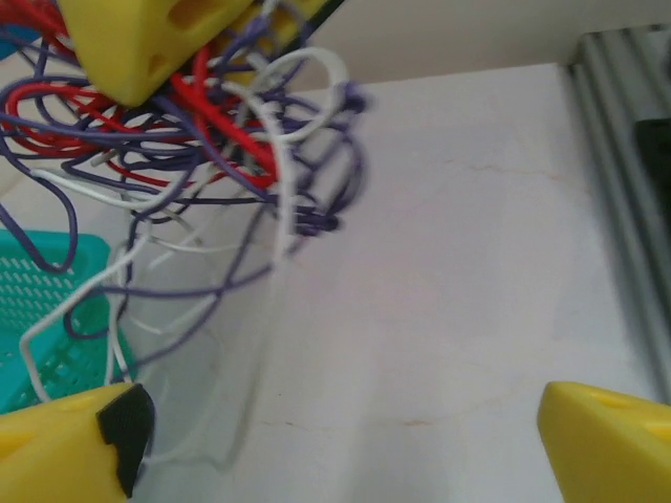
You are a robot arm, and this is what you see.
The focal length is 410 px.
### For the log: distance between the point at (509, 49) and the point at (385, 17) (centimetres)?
Roughly 16.8 centimetres.

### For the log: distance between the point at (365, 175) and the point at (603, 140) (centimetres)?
Roughly 21.9 centimetres.

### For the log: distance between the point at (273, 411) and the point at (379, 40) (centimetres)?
Roughly 50.6 centimetres.

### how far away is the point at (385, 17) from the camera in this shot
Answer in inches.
21.3 inches, roughly.

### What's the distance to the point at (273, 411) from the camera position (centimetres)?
Estimated at 26.0 centimetres.

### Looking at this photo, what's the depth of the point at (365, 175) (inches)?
About 15.9 inches from the camera.

